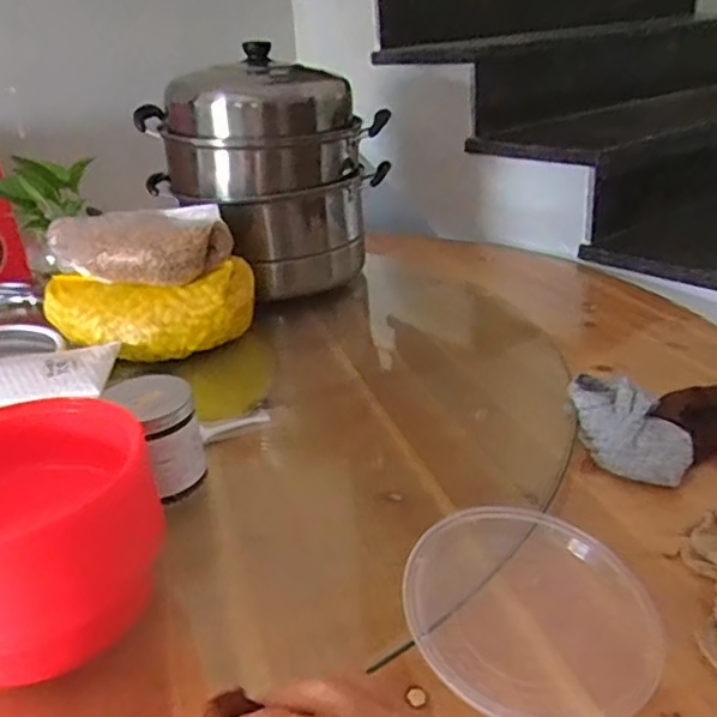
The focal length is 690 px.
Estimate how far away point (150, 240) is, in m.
0.824
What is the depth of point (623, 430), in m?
0.641
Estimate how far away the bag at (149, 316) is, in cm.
87.4
